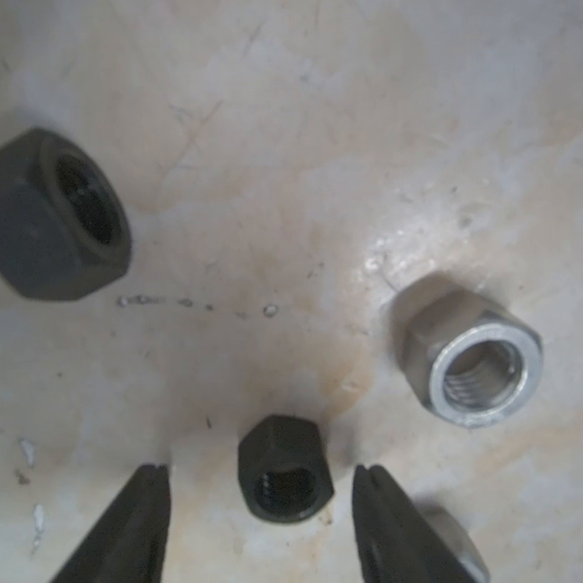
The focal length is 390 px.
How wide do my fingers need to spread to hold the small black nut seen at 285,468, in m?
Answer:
0.020
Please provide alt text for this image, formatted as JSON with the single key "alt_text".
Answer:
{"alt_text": "A view from above of dark and silver metal pieces resting on a worn, pale surface, with two black gripper fingers at the bottom edge."}
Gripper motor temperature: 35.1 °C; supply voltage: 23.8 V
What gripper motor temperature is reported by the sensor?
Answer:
35.1 °C
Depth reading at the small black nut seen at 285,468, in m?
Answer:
0.092
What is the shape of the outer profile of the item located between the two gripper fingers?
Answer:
Its outer profile is hexagonal.
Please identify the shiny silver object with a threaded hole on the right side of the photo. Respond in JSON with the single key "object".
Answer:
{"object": "hex nut"}
